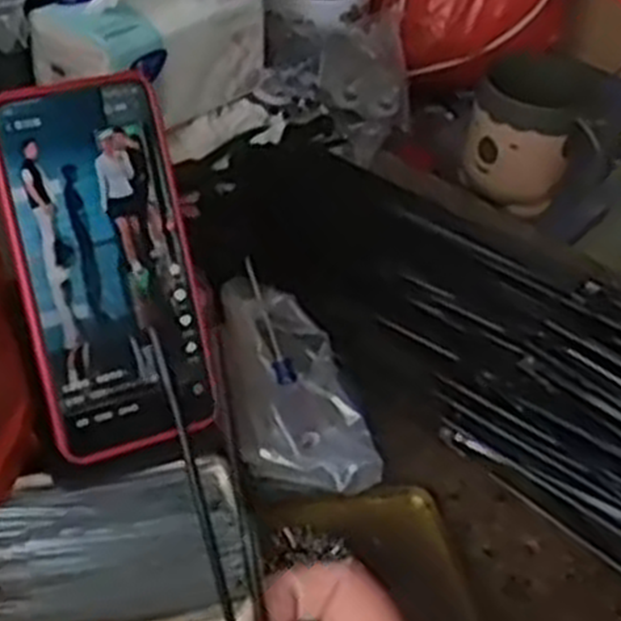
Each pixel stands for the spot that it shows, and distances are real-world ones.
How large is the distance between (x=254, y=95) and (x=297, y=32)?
68 mm

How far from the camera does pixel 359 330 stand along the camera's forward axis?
612mm

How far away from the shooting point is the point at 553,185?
0.82 m

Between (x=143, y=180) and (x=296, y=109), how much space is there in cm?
34.6

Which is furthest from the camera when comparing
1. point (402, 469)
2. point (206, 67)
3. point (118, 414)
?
point (206, 67)

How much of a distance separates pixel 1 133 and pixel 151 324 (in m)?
0.11

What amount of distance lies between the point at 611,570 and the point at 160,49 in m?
0.41

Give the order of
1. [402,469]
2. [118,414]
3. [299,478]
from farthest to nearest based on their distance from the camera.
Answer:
[402,469], [299,478], [118,414]

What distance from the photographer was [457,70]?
89.7cm

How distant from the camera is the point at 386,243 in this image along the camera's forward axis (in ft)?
2.12

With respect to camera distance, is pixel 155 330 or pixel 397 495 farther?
pixel 397 495

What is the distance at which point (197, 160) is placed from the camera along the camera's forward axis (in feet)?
2.30

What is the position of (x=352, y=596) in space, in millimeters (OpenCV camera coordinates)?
(12, 87, 322)

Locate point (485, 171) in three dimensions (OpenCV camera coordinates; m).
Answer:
(0.135, -0.110, 0.817)

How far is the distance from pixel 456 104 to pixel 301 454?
523 mm

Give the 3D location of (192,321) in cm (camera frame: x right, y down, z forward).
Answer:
(-5.4, 0.5, 46.5)

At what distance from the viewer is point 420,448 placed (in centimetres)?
56.2

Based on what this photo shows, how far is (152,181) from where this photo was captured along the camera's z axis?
0.45 m

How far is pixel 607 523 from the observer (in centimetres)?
52.5

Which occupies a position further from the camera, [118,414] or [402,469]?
[402,469]

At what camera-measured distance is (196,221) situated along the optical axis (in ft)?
2.13

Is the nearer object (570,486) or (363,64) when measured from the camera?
(570,486)

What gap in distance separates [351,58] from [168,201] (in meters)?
0.35
